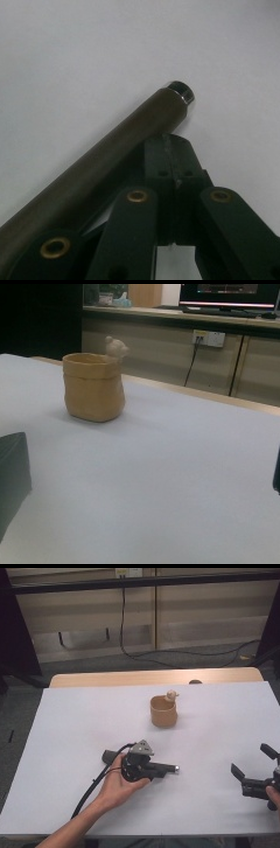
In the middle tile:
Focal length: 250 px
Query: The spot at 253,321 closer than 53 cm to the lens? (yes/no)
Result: no
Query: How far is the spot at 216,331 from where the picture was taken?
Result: 136.4 cm from the camera.
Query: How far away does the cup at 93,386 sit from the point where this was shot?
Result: Looks like 31.4 cm.
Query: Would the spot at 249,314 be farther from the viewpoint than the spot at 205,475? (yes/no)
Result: yes
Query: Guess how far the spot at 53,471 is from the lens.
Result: Roughly 24.1 cm.
